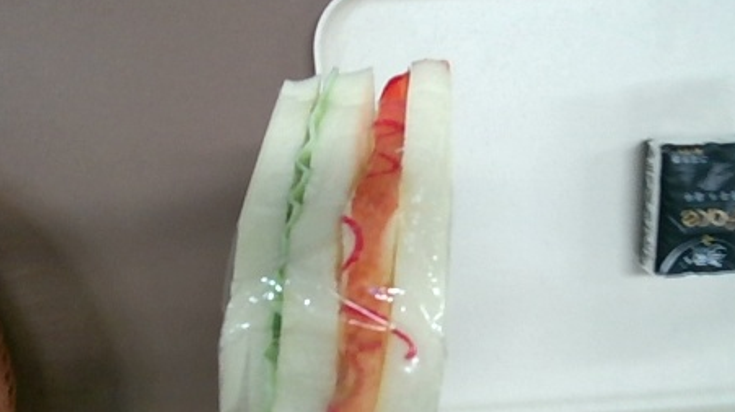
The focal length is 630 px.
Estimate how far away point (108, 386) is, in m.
0.389
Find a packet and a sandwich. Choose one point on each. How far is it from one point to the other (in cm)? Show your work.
Packet: at (699, 206), depth: about 34.9 cm
Sandwich: at (346, 316), depth: about 12.2 cm
Difference across the image: about 17.5 cm
Depth difference = 34.9 - 12.2 = 22.7 cm
Straight-line distance = sqrt(difference across the image^2 + depth difference^2) = sqrt(17.5^2 + 22.7^2) = 28.7 cm
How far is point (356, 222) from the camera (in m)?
0.131
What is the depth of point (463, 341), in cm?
38.5
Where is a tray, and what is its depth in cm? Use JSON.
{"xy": [571, 298], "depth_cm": 38.0}
